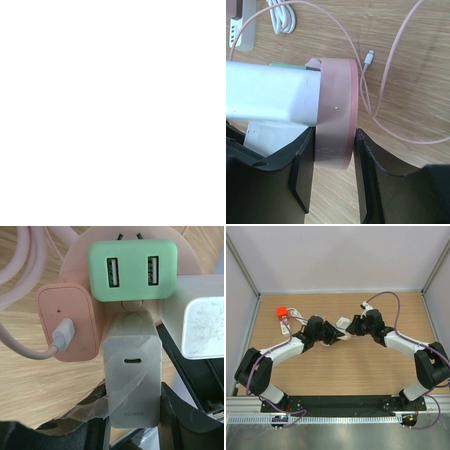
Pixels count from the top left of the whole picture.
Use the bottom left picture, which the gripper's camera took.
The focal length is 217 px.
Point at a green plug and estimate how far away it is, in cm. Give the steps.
Pixel: (133, 270)
Opposite edges: (89, 272), (176, 267)
Span in pixels = sqrt((176 - 89)**2 + (272 - 267)**2) = 87 px
Physical span ~ 3.9 cm
Depth = focal length * physical span / span in pixels = 217 * 3.9 / 87 = 9.7 cm
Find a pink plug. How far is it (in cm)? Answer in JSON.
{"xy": [83, 330], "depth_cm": 11.0}
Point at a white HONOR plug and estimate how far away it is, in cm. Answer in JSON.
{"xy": [131, 375], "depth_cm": 10.7}
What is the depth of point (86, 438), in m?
0.073
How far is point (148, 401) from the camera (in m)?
0.112
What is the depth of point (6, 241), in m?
0.164
